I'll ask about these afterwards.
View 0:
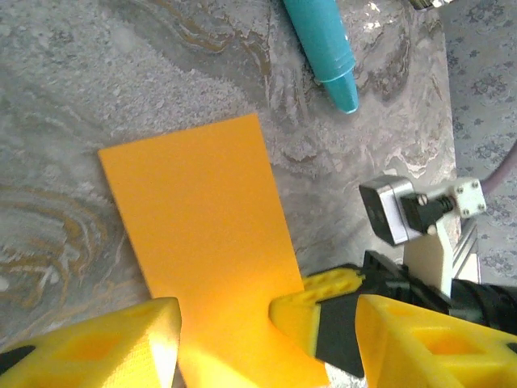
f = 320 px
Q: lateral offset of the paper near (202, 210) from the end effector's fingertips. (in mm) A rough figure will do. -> Left: 37 mm
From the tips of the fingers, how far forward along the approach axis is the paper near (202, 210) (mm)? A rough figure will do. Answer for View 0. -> ~92 mm
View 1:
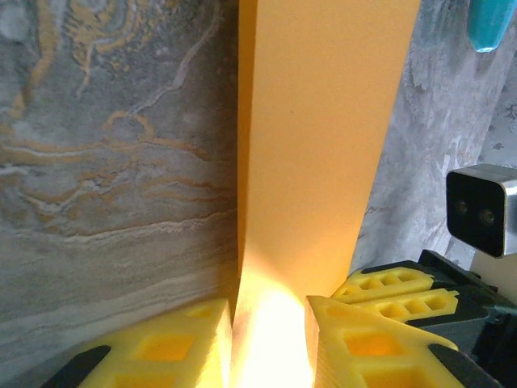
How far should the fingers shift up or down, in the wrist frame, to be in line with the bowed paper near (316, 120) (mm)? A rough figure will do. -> Up: 49 mm
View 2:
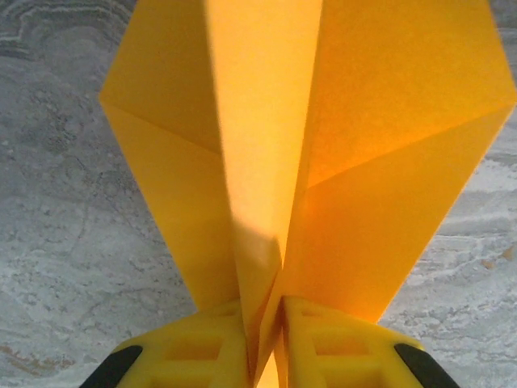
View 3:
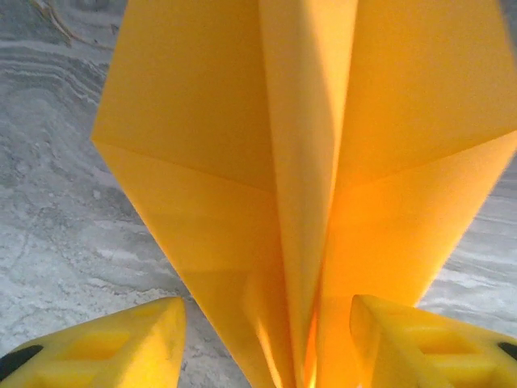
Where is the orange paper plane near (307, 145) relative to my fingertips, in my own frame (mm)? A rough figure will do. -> Right: 10 mm / up: 47 mm / forward: 12 mm
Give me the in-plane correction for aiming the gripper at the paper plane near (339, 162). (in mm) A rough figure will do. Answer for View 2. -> Right: 20 mm / up: 42 mm
